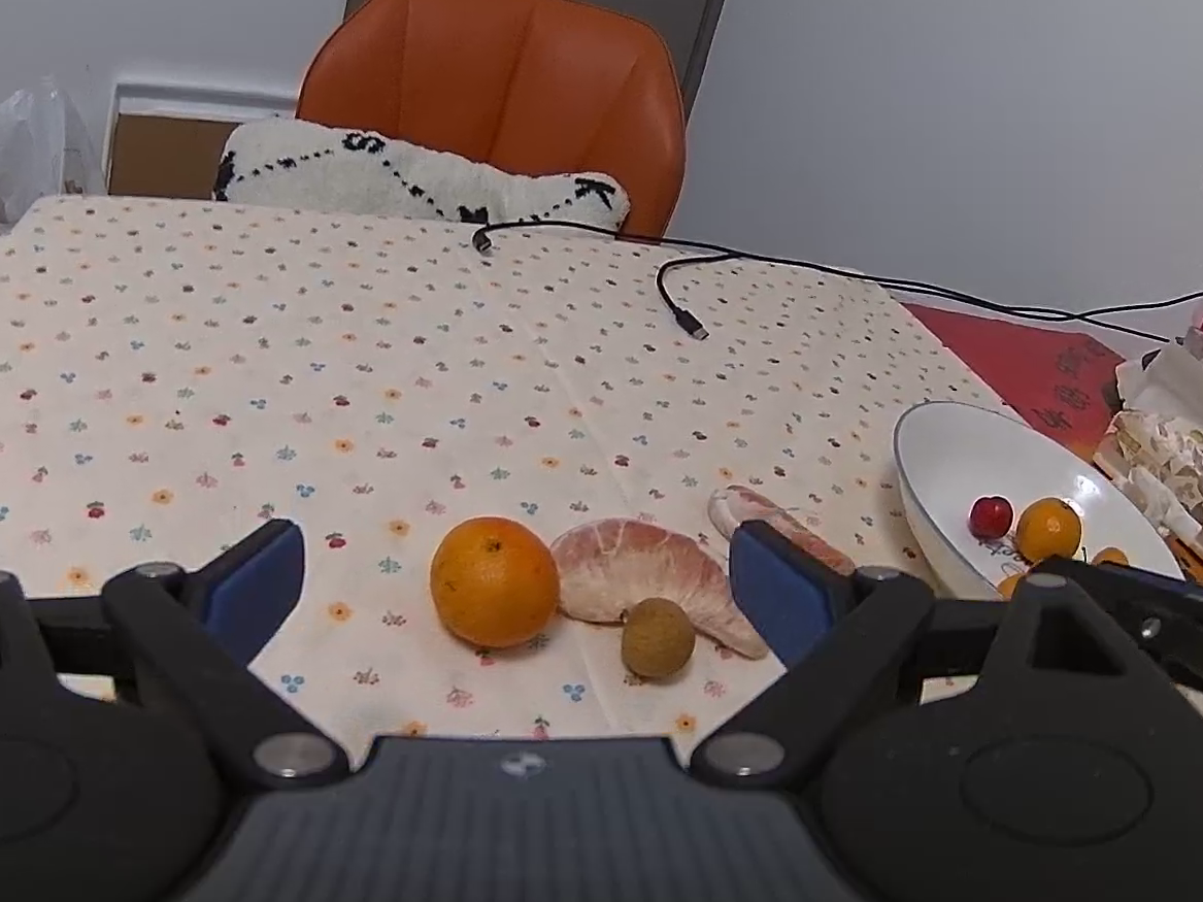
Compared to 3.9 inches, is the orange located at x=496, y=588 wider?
no

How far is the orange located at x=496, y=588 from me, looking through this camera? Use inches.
roughly 8.9 inches

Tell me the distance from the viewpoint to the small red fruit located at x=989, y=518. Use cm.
roughly 33.6 centimeters

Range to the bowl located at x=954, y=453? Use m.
roughly 0.384 meters

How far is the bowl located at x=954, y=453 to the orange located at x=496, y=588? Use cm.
roughly 29.8 centimeters

